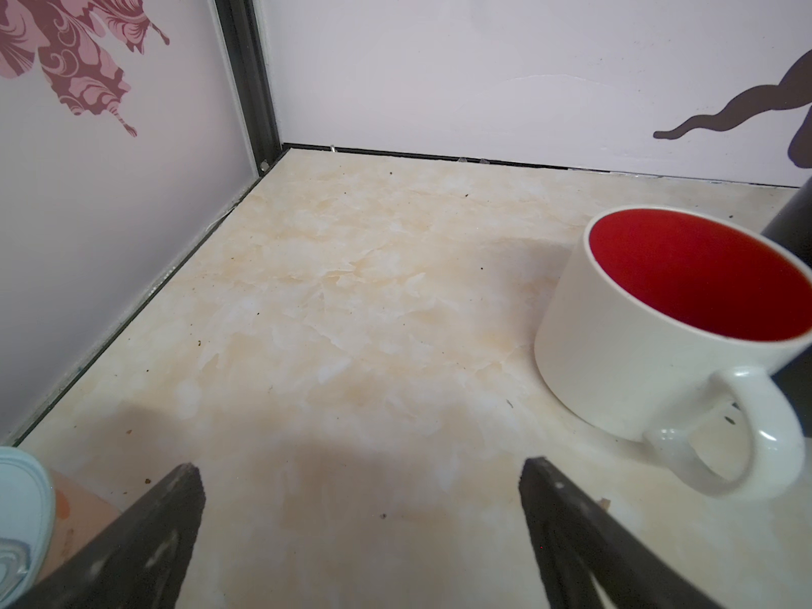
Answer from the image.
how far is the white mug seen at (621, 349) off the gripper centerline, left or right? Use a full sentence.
Relative to the jaws, the side-to-side position of the white mug is 11.6 cm right.

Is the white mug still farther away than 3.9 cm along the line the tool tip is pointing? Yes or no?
Yes.

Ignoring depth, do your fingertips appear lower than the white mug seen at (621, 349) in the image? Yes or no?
Yes.

